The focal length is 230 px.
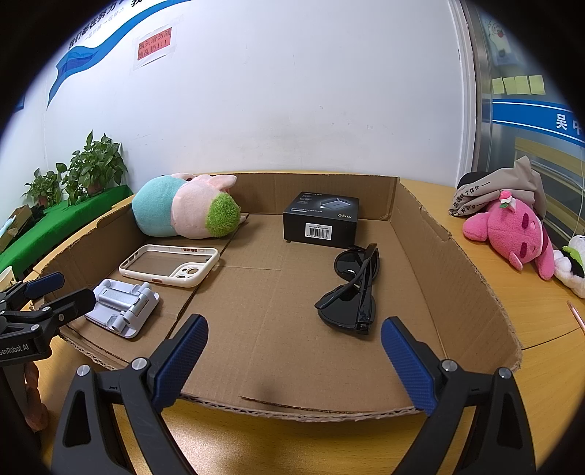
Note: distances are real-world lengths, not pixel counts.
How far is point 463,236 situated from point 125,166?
4.763 feet

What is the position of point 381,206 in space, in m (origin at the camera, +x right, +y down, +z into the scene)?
(0.159, -0.084, 0.380)

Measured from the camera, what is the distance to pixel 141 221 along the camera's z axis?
0.291 metres

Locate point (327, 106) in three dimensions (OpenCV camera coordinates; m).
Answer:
(0.128, -0.549, 0.704)

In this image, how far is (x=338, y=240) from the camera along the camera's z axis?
30.3 cm

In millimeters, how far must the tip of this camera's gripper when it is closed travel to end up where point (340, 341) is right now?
73

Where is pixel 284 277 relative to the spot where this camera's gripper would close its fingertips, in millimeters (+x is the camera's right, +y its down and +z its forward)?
(-11, -8, 127)

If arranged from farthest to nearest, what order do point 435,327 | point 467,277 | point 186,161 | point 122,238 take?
point 186,161 → point 122,238 → point 435,327 → point 467,277

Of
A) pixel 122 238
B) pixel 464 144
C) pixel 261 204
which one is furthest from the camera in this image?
pixel 464 144

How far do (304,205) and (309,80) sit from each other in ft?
2.180

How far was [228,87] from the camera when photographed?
27.51 inches

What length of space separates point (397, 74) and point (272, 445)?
3.336 ft

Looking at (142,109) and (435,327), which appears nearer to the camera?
(435,327)

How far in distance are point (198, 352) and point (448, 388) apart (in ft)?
0.362

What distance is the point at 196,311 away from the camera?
0.686 ft

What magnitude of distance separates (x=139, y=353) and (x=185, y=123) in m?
0.982

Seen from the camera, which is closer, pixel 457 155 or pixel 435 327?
pixel 435 327

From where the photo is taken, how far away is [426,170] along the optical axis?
767mm

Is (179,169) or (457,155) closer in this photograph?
(457,155)

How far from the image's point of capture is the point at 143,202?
28.1 centimetres

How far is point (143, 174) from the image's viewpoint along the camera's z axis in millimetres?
947

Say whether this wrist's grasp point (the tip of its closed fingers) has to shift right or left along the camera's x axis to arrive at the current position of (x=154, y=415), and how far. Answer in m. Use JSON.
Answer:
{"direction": "left", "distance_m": 0.041}

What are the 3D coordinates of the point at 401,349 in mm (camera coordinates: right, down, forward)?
(48, 44, 86)

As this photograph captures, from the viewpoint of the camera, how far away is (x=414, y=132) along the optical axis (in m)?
0.695

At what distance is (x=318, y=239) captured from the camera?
1.023 ft

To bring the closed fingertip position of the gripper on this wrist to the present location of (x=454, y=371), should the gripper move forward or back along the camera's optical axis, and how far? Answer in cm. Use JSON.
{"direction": "back", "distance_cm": 7.0}

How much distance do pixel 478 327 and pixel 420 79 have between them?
92.7 cm
